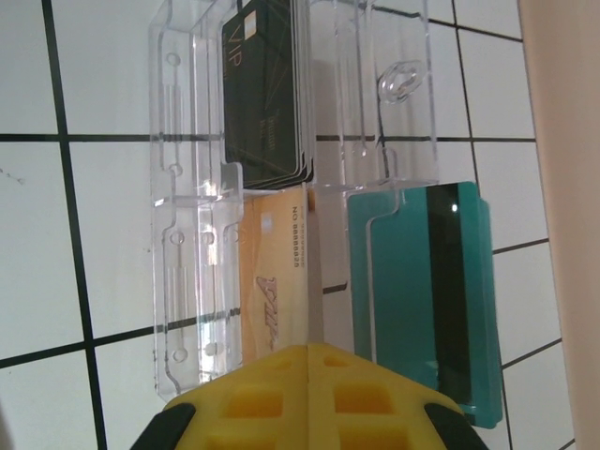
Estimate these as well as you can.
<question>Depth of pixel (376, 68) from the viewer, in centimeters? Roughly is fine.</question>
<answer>27 centimeters</answer>
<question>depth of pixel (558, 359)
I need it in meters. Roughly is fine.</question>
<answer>0.36 meters</answer>
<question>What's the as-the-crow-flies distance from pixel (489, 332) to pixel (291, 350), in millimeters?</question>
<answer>89 millimeters</answer>
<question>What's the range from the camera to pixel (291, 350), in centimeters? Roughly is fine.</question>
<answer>9 centimeters</answer>
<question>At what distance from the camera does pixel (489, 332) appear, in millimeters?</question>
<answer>137 millimeters</answer>
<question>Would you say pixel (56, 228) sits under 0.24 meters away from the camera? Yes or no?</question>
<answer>Yes</answer>
